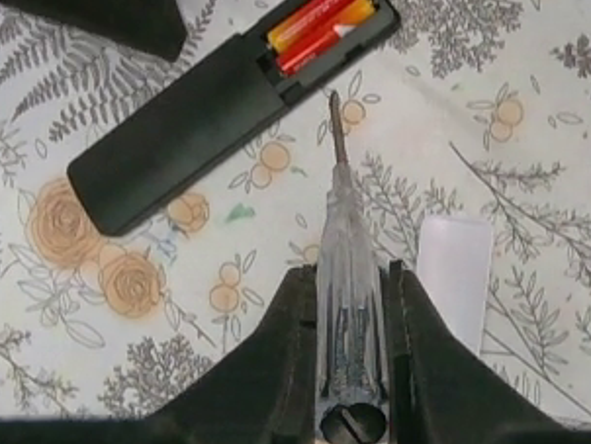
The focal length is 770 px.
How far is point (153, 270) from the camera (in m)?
0.321
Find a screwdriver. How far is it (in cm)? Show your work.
Location: (343, 278)
Opposite edges: (318, 272), (378, 272)
Size in the image = 378 − 318 = 60 px
Actual size ≈ 1.1 cm
Depth = focal length × actual size ÷ size in the image = 770 × 1.1 ÷ 60 = 14.1 cm
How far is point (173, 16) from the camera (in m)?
0.237
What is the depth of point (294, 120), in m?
0.310
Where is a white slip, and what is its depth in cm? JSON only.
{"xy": [454, 263], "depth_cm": 28.8}
